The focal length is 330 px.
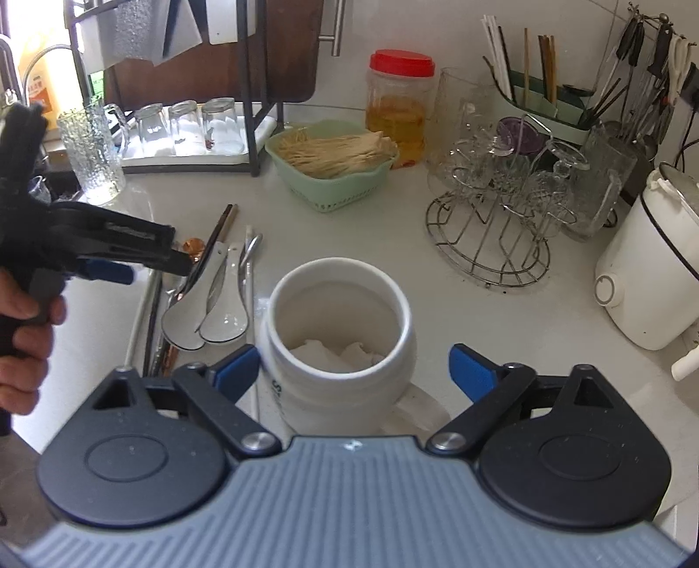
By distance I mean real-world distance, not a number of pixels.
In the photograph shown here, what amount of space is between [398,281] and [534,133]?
23.1cm

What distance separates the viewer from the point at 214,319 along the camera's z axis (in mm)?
271

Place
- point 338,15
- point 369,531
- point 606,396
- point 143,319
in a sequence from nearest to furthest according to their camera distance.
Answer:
point 369,531
point 606,396
point 143,319
point 338,15

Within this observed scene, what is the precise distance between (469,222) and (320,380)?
32.9cm

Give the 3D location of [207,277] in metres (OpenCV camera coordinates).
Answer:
(-0.151, 0.004, 0.306)

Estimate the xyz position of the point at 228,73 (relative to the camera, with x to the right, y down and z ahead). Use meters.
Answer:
(-0.192, -0.304, 0.394)

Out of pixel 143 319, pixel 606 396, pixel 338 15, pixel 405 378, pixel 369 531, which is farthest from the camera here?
pixel 338 15

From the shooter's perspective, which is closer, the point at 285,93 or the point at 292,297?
the point at 292,297

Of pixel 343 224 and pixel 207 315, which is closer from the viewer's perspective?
pixel 207 315

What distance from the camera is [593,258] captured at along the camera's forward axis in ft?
1.239

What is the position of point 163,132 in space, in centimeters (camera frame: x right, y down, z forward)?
(-33.3, -24.5, 45.0)

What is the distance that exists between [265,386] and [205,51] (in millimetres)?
470

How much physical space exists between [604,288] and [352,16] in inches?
19.88

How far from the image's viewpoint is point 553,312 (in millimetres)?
313

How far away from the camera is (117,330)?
25.7cm

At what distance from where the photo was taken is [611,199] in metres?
0.301

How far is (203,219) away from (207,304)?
0.134 m

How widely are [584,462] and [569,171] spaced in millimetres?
369

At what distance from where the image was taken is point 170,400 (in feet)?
0.254

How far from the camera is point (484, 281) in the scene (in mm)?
331

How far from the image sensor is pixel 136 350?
24.8cm

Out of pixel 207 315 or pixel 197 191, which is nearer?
pixel 207 315

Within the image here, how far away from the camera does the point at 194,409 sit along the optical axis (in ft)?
0.228
